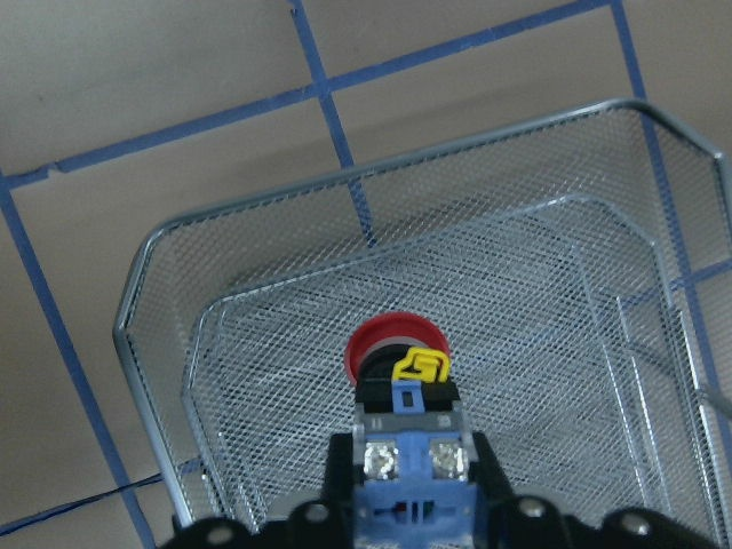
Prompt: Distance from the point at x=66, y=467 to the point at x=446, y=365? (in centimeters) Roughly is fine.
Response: 35 cm

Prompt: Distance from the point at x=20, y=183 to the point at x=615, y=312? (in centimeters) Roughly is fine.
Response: 45 cm

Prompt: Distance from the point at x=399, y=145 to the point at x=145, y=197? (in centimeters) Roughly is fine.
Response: 19 cm

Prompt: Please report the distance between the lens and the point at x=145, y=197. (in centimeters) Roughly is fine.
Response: 39 cm

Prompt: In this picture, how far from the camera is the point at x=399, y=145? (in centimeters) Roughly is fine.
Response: 40 cm

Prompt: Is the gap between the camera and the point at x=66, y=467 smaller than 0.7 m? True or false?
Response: true

